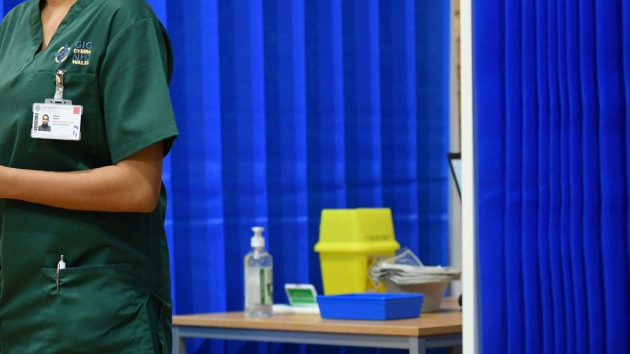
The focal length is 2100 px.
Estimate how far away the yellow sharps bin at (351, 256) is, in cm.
579.9
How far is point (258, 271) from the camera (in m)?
5.474
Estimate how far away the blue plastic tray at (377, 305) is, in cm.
502.5
